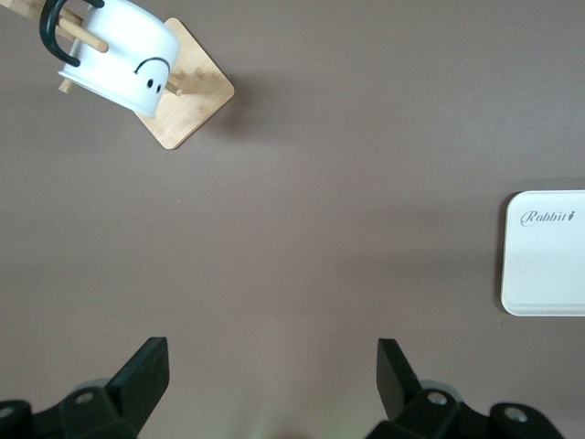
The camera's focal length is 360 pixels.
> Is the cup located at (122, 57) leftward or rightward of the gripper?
left
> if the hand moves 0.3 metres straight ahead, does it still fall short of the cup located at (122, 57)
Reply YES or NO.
NO
